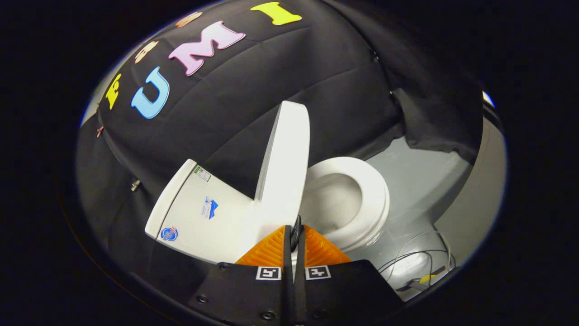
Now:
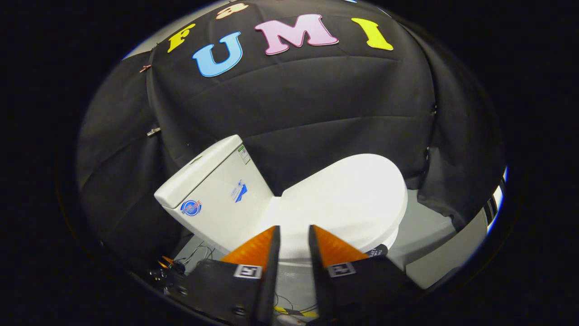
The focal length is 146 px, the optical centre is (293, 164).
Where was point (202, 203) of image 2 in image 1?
[177, 228]
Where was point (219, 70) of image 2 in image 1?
[158, 108]
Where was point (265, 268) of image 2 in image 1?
on the gripper
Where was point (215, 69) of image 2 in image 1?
[154, 109]
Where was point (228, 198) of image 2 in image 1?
[200, 216]
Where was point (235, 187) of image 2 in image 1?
[203, 205]
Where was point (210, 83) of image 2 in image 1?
[156, 123]
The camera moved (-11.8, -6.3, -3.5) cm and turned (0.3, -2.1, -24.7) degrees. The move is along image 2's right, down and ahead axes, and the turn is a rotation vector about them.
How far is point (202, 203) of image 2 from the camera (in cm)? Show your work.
Match in image 1: (177, 228)
Lens distortion: too large to triangulate
Depth by eye ≈ 31.6 cm
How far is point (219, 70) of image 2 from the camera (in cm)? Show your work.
Match in image 1: (158, 108)
Lens distortion: too large to triangulate
Depth by eye ≈ 49.1 cm
